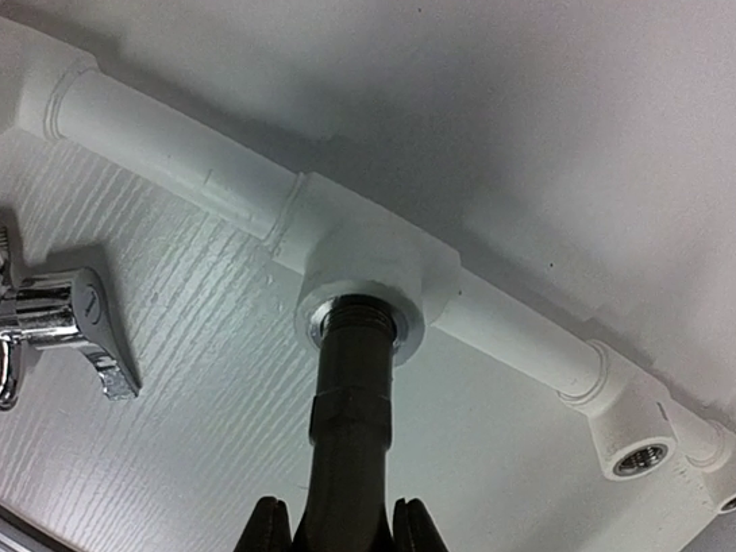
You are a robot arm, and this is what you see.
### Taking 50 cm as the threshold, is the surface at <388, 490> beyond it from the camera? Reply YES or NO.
NO

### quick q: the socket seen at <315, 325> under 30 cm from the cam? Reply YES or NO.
YES

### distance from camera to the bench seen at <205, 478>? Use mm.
210 mm or so.

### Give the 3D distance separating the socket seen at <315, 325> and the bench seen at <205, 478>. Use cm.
I get 13.4 cm.

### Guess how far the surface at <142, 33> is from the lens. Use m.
Close to 0.145 m.

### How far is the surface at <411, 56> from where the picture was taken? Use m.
It's 0.163 m away.

